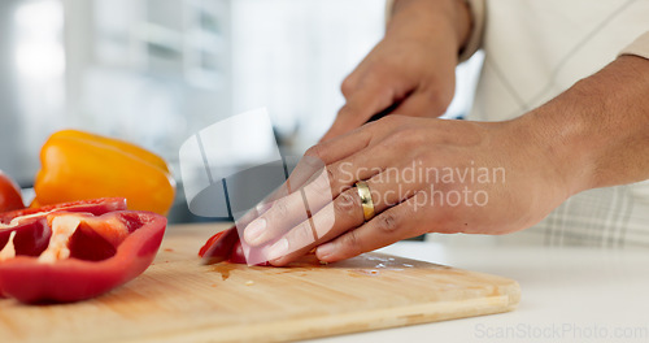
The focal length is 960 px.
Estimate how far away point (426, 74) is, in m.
0.731
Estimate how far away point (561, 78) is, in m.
0.765
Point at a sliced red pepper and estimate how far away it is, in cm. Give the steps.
Position in the image: (225, 248)
Edges: (201, 247), (269, 263)
Span in the image = √((269 - 201)² + (263 - 247)²) = 70 px
Real span ≈ 4.0 cm
Depth = focal length · real span / span in the image = 960 · 4.0 / 70 = 54.9 cm
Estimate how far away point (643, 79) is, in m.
0.544
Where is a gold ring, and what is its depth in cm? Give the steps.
Position in the image: (365, 199)
Edges: (361, 181), (370, 218)
Span in the image = √((370 - 361)² + (218 - 181)²) = 38 px
Real span ≈ 2.1 cm
Depth = focal length · real span / span in the image = 960 · 2.1 / 38 = 53.1 cm
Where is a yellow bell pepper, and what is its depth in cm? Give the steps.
Position in the image: (101, 172)
Edges: (40, 161), (174, 183)
Span in the image = √((174 - 40)² + (183 - 161)²) = 136 px
Real span ≈ 9.6 cm
Depth = focal length · real span / span in the image = 960 · 9.6 / 136 = 67.8 cm
